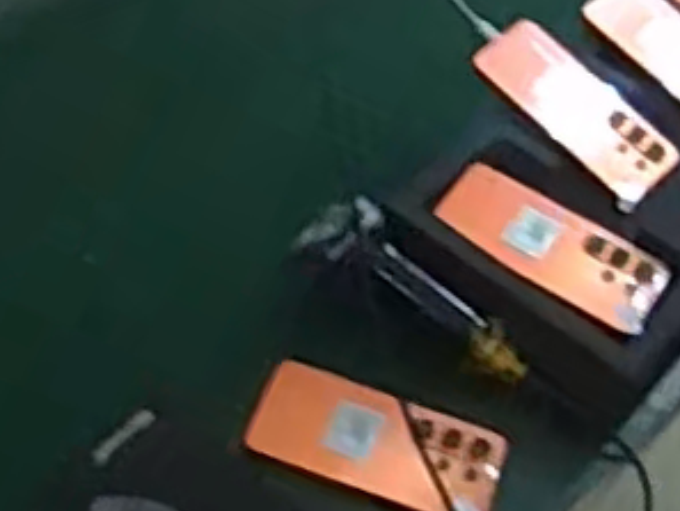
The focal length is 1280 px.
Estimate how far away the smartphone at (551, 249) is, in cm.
95.7
